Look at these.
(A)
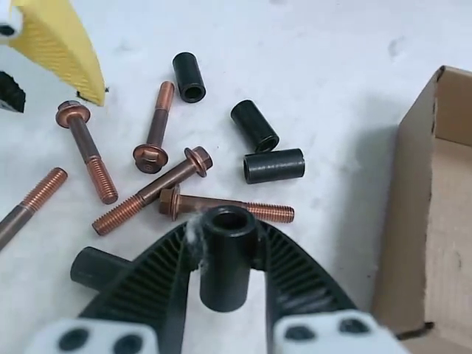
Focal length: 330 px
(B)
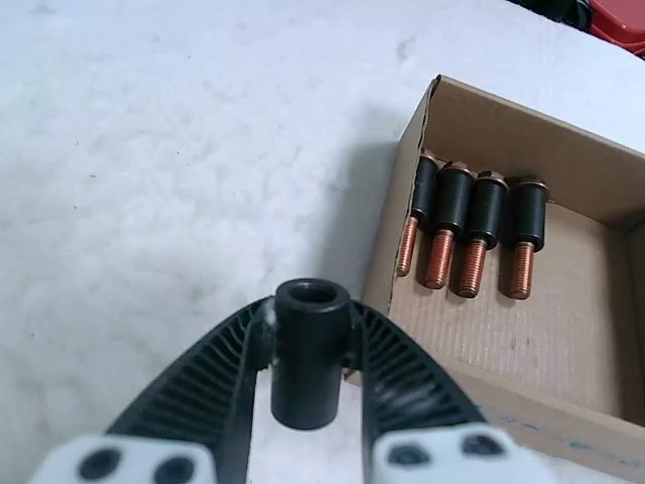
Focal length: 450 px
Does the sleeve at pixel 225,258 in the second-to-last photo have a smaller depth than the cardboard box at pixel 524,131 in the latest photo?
Yes.

